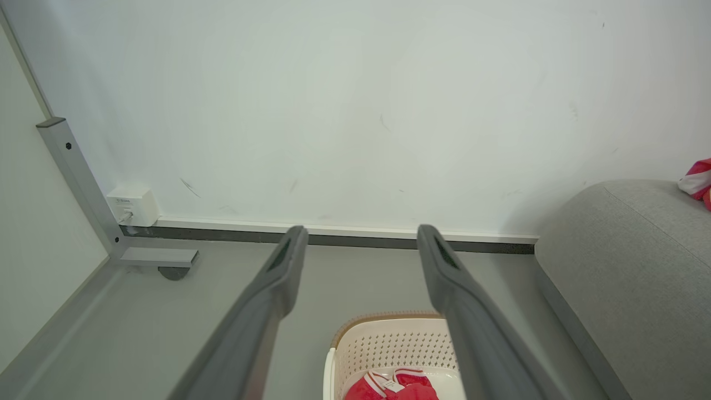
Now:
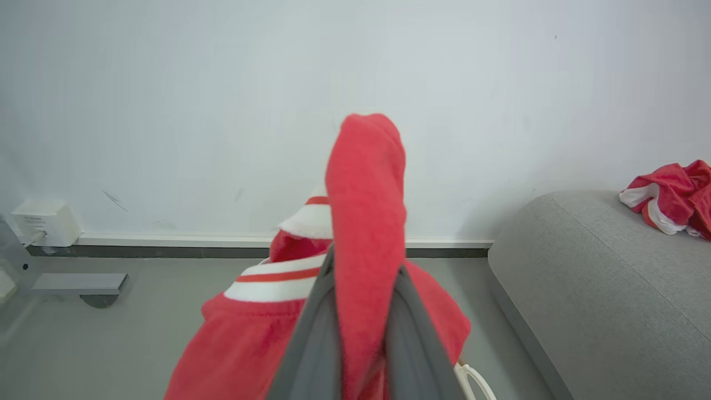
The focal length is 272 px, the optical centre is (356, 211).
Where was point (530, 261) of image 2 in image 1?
[580, 251]
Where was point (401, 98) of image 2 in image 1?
[446, 90]
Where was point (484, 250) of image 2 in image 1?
[530, 245]
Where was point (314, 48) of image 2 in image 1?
[366, 46]
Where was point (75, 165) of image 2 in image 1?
[160, 156]
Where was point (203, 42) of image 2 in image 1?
[271, 46]
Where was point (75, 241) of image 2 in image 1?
[154, 222]
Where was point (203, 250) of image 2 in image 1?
[260, 235]
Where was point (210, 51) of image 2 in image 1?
[276, 54]
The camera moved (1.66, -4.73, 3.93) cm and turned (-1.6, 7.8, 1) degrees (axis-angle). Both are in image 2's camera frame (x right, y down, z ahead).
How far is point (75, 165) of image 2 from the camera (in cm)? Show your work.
Same point in image 1: (160, 156)
Lens distortion: too large to triangulate
Estimated depth ≈ 52.8 cm
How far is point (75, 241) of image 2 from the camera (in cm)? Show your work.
Same point in image 1: (154, 222)
Lens distortion: too large to triangulate
Estimated depth ≈ 60.7 cm
